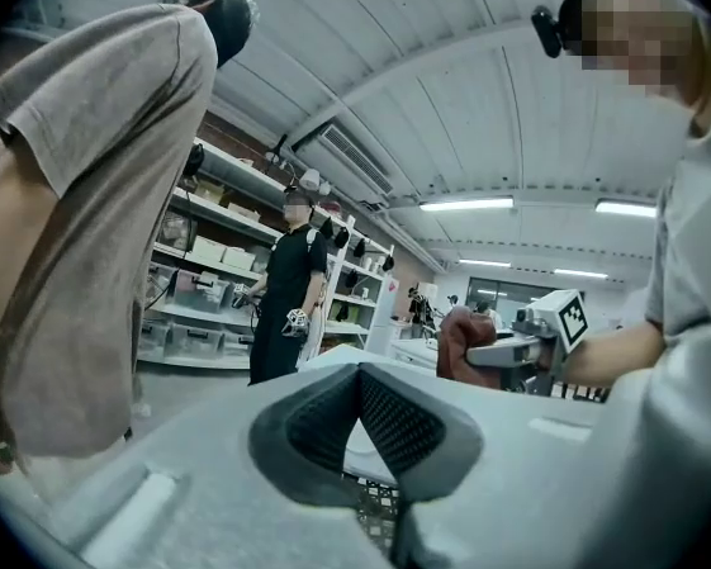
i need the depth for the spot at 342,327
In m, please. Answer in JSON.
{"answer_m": 2.31}

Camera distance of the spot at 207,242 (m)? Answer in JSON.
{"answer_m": 1.23}

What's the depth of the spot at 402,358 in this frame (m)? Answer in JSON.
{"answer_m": 1.50}

